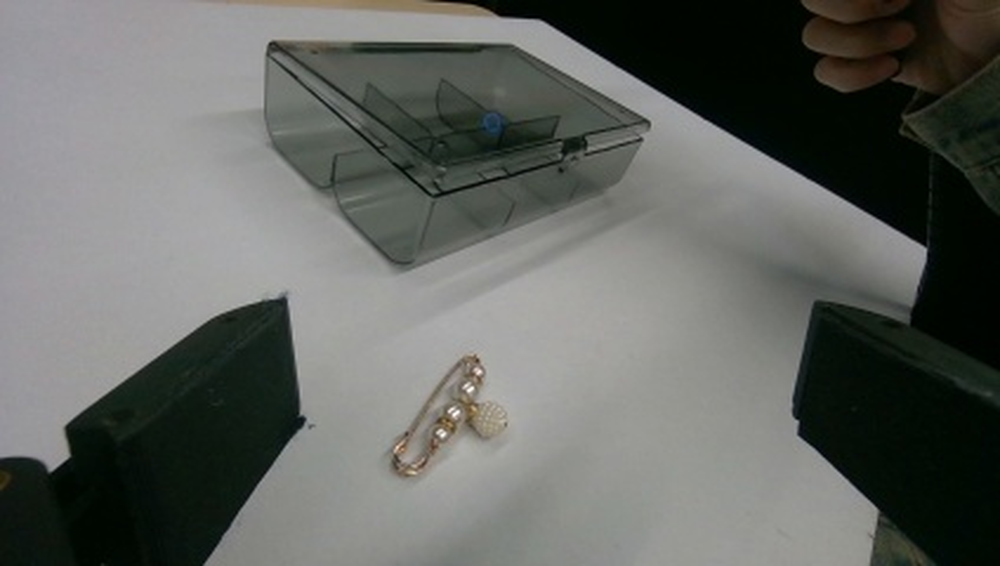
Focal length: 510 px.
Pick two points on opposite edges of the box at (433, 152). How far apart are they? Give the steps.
Real span: about 21.0 cm
Endpoints: (281, 151), (632, 155)
Apparent span = sqrt((632 - 281)^2 + (155 - 151)^2) = 351 px
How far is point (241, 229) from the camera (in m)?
0.216
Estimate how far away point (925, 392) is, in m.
0.066
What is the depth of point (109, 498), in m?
0.050
